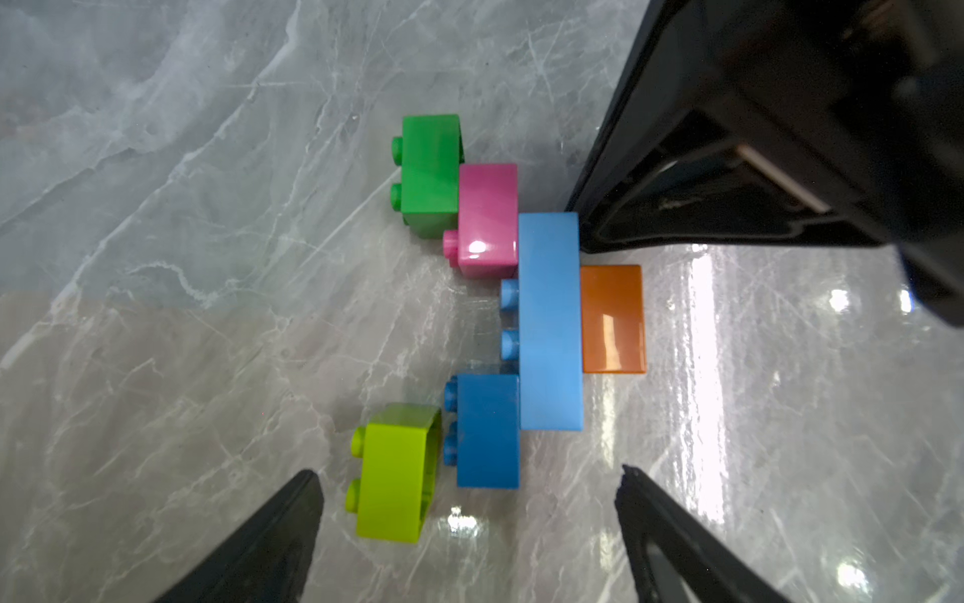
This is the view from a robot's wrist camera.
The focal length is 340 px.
Does the loose lime brick located at x=396, y=473 lie on the left-hand or right-hand side of the gripper?
A. left
B. right
Answer: A
What's the along-axis gap between the gripper tips and the loose lime brick located at x=396, y=473? Roughly is fine.
Answer: 0.01m
